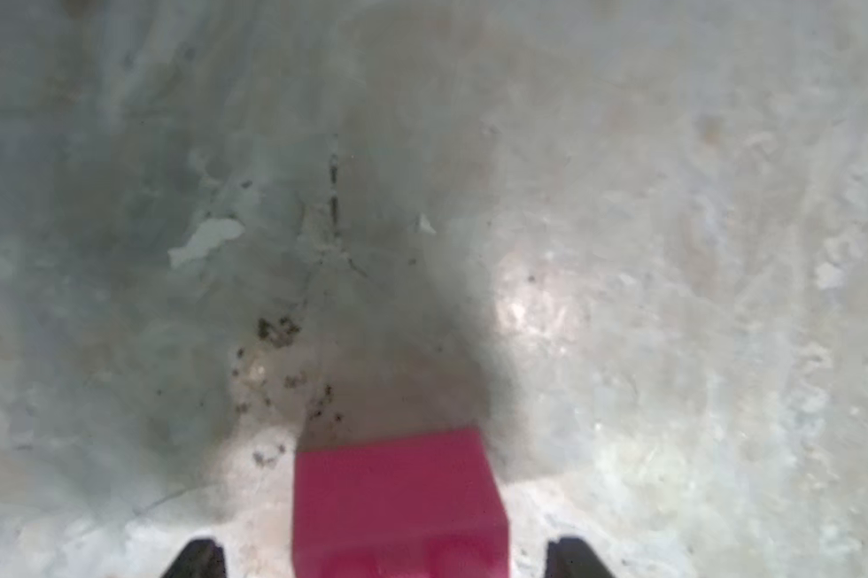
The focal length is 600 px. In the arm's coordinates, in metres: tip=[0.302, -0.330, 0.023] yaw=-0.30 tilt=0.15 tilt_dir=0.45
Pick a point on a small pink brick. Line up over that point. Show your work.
Small pink brick: pixel (399, 564)
Where the gripper would land: (385, 562)
Offset right in the picture ≈ 0.003 m
Offset up in the picture ≈ 0.002 m
Picture right, in the arm's axes = (cos(yaw), sin(yaw)) = (cos(-0.30), sin(-0.30)) = (0.955, -0.296)
Picture up, in the arm's axes = (-sin(yaw), cos(yaw)) = (0.296, 0.955)
Move = offset right × picture right + offset up × picture up = 0.003 × (0.955, -0.296) + 0.002 × (0.296, 0.955) = (0.003, 0.001) m
Goal = tip + move = (0.302, -0.330) + (0.003, 0.001) = (0.305, -0.329) m
Length of the move = √(0.003² + 0.001²) = 0.003 m
Lined up before the move (within 0.02 m)? 0.003 < 0.02, so yes
